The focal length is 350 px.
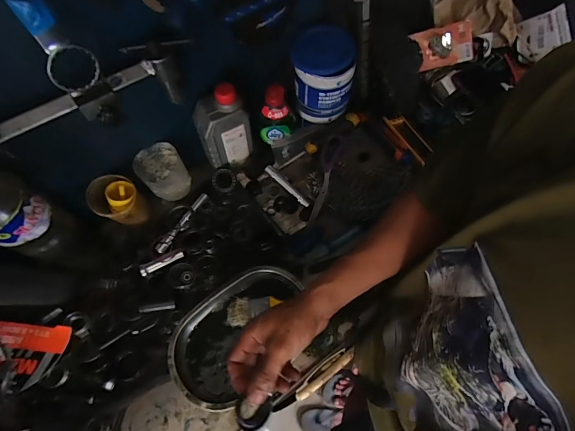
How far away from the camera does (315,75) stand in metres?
0.53

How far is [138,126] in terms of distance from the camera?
0.55m

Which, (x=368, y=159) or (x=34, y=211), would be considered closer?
(x=34, y=211)

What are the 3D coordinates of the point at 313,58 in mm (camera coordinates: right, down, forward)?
(41, -246, 540)

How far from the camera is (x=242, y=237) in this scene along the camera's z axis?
24.04 inches

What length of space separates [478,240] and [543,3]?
2.778 ft

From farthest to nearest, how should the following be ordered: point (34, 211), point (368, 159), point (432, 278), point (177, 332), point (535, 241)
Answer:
point (368, 159)
point (177, 332)
point (34, 211)
point (432, 278)
point (535, 241)

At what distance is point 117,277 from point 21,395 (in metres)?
0.19

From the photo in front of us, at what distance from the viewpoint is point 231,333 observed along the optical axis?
1.770ft

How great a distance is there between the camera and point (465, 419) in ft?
0.95

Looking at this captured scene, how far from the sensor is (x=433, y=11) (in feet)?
2.29

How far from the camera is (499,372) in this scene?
224 mm

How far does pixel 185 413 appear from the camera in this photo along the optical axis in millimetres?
506

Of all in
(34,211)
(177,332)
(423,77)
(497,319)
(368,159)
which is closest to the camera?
(497,319)

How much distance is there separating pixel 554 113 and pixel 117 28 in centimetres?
44.4

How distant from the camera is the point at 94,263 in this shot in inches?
22.94

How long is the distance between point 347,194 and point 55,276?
46.9 cm

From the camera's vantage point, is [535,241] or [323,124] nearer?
[535,241]

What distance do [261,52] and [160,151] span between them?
235 millimetres

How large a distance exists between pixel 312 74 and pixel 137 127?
0.926 feet

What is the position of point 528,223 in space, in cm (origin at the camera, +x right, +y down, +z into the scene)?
(15.0, 0.5, 20.4)

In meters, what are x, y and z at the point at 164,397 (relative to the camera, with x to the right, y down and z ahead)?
(-0.178, 0.266, 0.519)

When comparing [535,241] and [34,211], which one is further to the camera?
[34,211]
